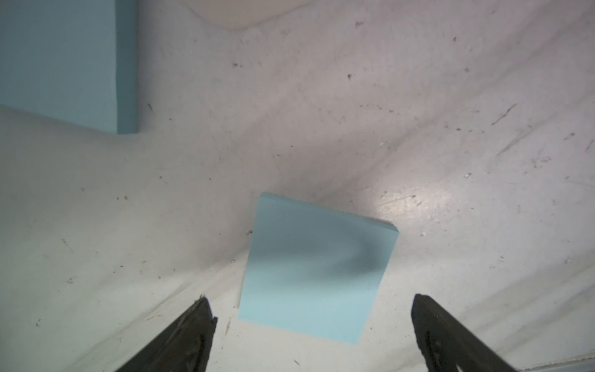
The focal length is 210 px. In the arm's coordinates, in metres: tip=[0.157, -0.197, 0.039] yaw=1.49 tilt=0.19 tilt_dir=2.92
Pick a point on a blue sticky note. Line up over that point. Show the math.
Blue sticky note: pixel (319, 254)
Spot straight below the gripper: (306, 267)
Gap right in the image ≈ 0.007 m
Gap up in the image ≈ 0.008 m
Image right, in the arm's axes = (cos(yaw), sin(yaw)) = (cos(1.49), sin(1.49)) = (0.081, 0.997)
Image up, in the arm's axes = (-sin(yaw), cos(yaw)) = (-0.997, 0.081)
Move = gap right · image right + gap up · image up = 0.007 · (0.081, 0.997) + 0.008 · (-0.997, 0.081) = (-0.007, 0.008) m
Target = tip + move = (0.157, -0.197) + (-0.007, 0.008) = (0.150, -0.189) m
Distance to move = √((-0.007)² + 0.008²) = 0.011 m
Lined up before moving (within 0.02 m)? 0.011 < 0.02, so yes
